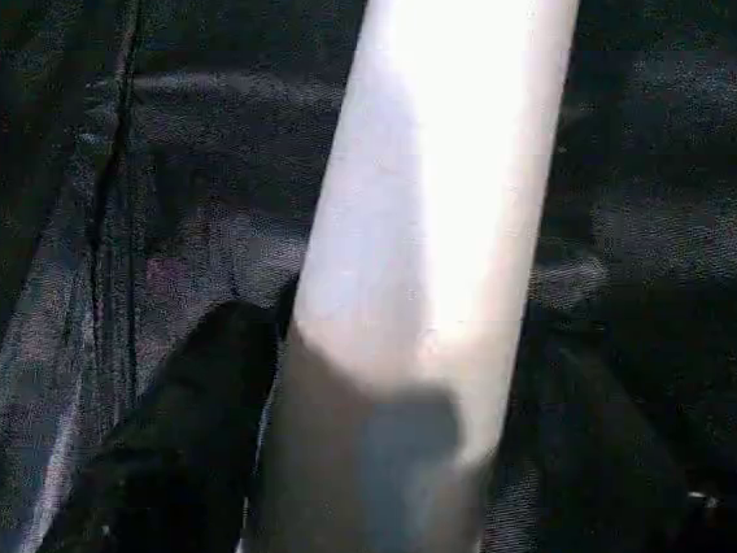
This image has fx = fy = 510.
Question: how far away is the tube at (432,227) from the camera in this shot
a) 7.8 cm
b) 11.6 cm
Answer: a)

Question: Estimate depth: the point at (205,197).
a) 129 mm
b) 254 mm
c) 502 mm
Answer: a)

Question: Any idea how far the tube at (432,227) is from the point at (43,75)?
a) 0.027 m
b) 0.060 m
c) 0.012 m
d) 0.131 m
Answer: d)

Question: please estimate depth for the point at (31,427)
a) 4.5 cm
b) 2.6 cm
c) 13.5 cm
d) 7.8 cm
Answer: c)

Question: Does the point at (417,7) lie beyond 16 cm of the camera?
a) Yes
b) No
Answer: b)

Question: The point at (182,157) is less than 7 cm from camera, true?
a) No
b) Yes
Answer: a)

